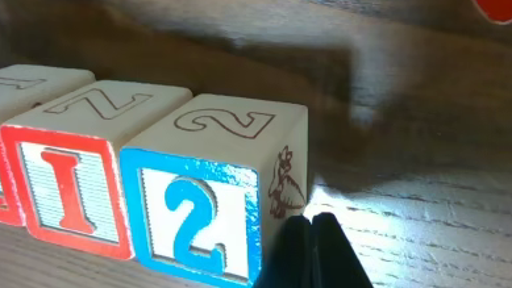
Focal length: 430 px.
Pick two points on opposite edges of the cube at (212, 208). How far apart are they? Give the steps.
Actual span ~ 4.1 cm
Edges: (211, 282), (215, 96)
Span in pixels = sqrt((215 - 211)**2 + (282 - 96)**2) = 186 px
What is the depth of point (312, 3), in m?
0.091
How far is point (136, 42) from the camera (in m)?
0.108
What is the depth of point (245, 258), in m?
0.080
